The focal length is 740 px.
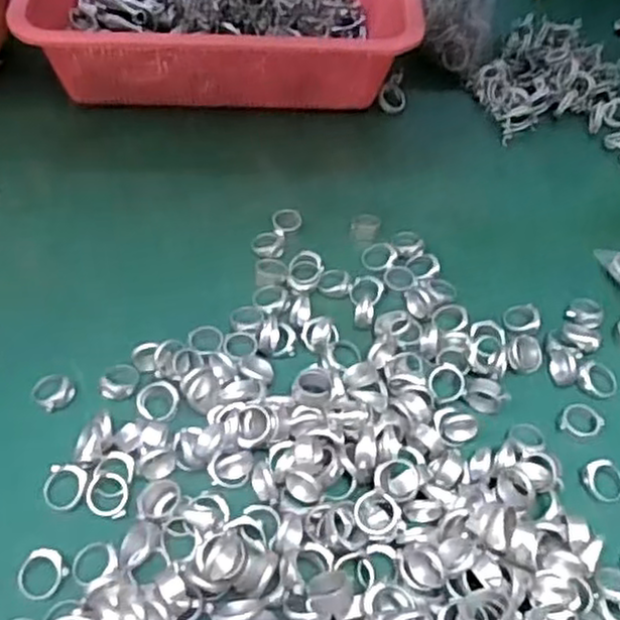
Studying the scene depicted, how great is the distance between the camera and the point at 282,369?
0.43m

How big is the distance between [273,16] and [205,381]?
32.5 cm

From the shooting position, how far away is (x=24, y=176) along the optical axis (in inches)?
20.74

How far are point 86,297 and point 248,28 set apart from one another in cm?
26.4

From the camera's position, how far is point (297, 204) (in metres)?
0.52

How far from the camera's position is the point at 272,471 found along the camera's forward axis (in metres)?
0.39

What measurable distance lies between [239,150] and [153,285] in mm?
143

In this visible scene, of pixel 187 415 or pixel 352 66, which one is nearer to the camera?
pixel 187 415

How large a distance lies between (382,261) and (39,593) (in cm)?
27.8

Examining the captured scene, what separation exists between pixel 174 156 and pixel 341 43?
15.4 cm

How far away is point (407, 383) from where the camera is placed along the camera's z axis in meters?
0.41

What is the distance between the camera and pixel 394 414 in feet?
1.32

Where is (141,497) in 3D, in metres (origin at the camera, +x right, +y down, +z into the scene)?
(-0.085, 0.094, 0.373)

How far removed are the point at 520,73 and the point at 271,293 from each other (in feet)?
1.07

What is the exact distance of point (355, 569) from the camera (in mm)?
361

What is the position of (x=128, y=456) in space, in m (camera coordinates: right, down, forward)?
(-0.095, 0.076, 0.385)

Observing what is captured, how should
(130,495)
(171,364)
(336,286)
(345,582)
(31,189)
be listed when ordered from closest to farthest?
(345,582) → (130,495) → (171,364) → (336,286) → (31,189)

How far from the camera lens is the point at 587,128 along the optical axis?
0.60 meters

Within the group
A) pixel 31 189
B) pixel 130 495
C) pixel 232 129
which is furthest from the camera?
pixel 232 129

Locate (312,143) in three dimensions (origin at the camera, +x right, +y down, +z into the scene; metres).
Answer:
(0.002, -0.127, 0.559)

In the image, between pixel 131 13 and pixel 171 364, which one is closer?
pixel 171 364

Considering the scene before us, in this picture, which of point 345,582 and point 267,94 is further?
point 267,94

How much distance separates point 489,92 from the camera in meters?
0.61
